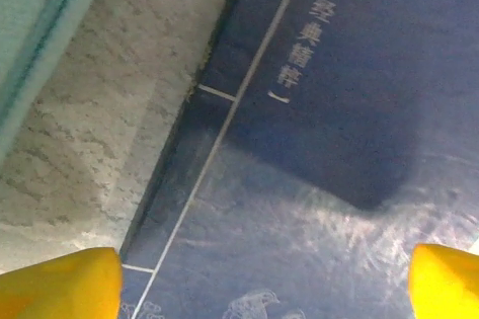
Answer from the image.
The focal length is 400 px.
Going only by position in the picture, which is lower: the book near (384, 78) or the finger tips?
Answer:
In the picture, the finger tips appear lower than the book near (384, 78).
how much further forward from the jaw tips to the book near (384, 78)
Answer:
Around 0.8 inches to go.
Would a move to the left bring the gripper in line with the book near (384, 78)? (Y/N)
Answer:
N
